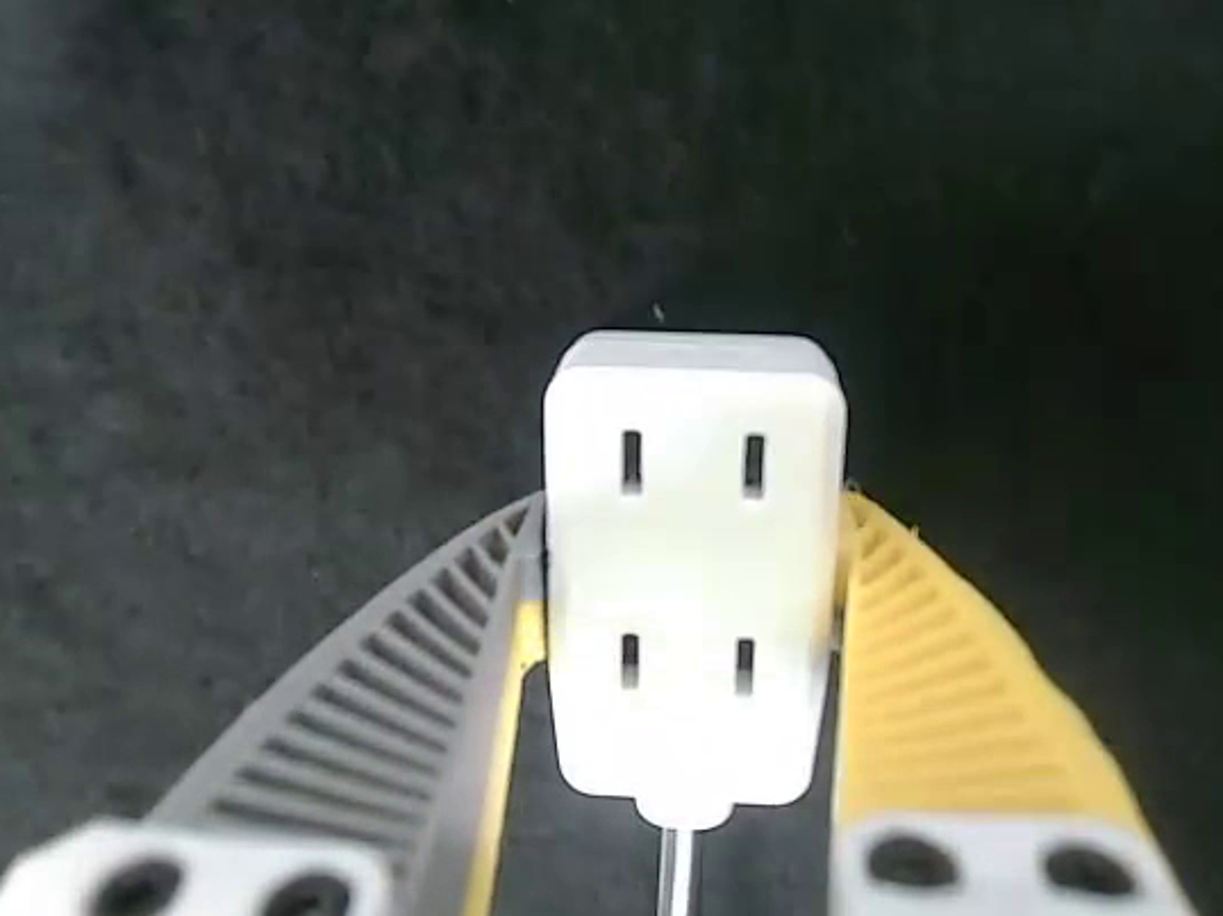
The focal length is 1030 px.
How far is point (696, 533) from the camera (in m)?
0.108
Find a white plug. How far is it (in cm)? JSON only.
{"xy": [694, 444], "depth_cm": 10.5}
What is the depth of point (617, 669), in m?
0.113
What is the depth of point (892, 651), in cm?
9.6
